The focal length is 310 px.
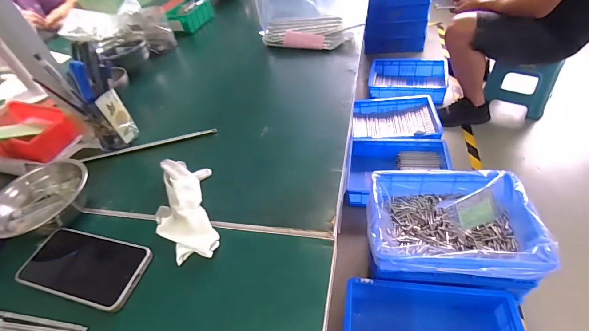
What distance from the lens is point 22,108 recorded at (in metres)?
0.579

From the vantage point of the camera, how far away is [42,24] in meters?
0.948

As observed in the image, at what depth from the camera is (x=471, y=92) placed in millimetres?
1292

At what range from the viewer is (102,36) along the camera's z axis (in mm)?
930

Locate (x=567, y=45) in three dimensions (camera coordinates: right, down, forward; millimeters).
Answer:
(987, -435, 1103)

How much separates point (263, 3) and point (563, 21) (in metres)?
1.096

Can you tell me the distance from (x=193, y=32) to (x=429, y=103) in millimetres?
1048

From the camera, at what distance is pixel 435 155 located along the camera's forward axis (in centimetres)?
125.9

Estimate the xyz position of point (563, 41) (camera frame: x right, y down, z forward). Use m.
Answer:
(0.975, -0.449, 1.109)

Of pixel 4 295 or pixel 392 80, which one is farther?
pixel 392 80

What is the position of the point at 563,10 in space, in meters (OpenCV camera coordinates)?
(0.932, -0.539, 1.061)

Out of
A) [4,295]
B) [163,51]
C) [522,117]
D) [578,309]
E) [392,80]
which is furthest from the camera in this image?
[392,80]

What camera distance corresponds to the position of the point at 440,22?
1.815 m

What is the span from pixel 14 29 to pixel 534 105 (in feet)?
5.421

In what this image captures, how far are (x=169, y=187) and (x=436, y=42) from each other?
1920 millimetres

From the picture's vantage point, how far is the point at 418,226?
899 mm

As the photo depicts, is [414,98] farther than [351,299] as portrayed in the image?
Yes

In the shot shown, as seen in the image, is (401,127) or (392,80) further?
(392,80)

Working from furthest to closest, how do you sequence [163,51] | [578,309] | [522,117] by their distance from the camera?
[522,117], [578,309], [163,51]

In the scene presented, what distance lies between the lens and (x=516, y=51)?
1.253 meters

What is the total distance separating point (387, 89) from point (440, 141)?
43.6 centimetres

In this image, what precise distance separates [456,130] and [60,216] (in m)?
1.387

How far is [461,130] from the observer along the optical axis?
1351 mm
